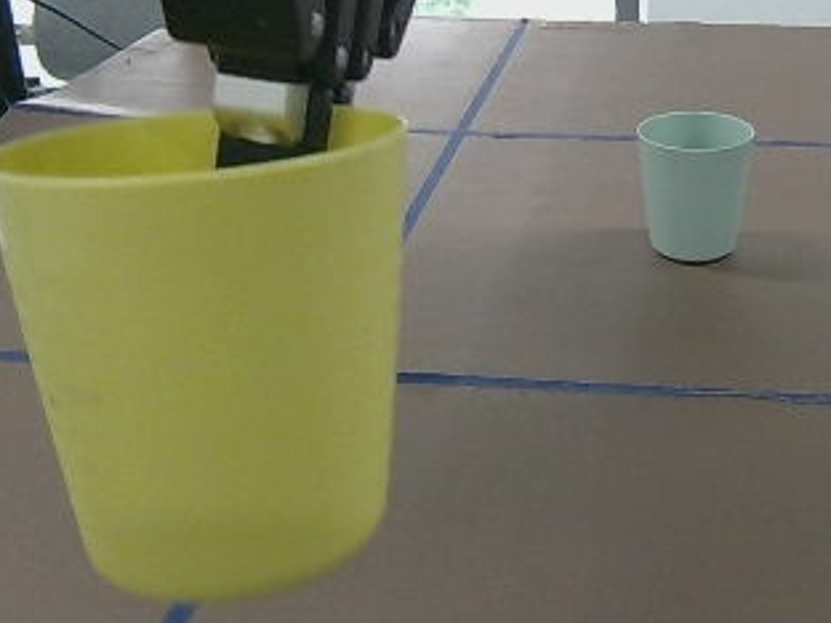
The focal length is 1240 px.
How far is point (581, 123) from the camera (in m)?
1.07
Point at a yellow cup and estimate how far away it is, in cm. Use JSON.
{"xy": [219, 342], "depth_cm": 24.6}
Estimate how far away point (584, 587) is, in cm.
51.8
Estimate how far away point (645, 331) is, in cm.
72.8
